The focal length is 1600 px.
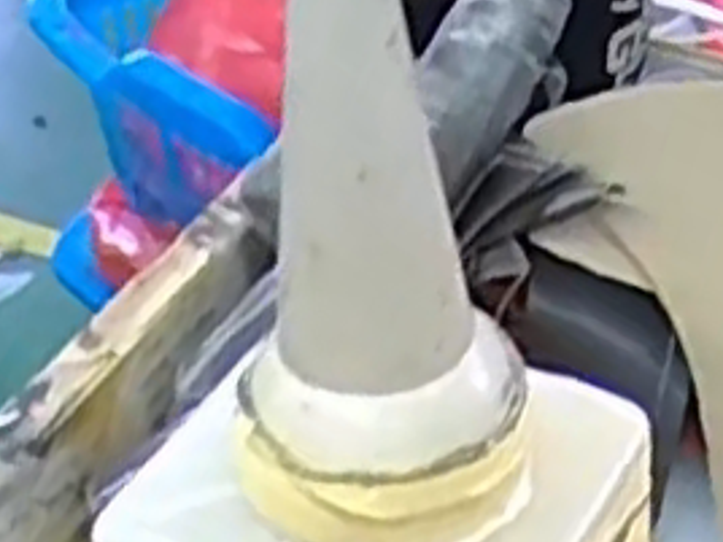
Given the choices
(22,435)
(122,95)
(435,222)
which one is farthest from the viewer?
(122,95)

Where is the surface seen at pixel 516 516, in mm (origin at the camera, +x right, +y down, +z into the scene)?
(38, 60, 385)

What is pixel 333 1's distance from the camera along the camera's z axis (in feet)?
1.051

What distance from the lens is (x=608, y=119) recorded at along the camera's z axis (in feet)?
1.841

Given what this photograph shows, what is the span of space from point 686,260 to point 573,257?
0.044 metres

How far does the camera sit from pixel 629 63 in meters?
0.653

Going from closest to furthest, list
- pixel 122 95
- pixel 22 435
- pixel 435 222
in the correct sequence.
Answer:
pixel 435 222 < pixel 22 435 < pixel 122 95

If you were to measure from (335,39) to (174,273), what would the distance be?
295mm

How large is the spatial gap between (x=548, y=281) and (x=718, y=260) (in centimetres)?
6.4

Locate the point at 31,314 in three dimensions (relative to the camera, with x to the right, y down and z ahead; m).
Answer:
(-0.386, 0.052, 1.924)

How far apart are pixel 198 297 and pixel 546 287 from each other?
0.435 feet

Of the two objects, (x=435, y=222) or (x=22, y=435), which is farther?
(x=22, y=435)

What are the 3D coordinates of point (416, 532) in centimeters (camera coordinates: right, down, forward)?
(1.3, 6.1, 36.9)

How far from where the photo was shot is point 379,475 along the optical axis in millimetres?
362

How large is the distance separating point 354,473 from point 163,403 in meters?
0.246

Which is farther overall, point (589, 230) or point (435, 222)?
point (589, 230)

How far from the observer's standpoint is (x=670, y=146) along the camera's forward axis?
0.550 meters

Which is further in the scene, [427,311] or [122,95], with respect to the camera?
[122,95]

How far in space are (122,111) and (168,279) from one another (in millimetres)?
435

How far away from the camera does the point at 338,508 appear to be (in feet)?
1.203

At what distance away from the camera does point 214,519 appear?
1.295ft

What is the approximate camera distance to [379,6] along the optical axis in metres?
0.323

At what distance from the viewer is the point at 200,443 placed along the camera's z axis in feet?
1.352
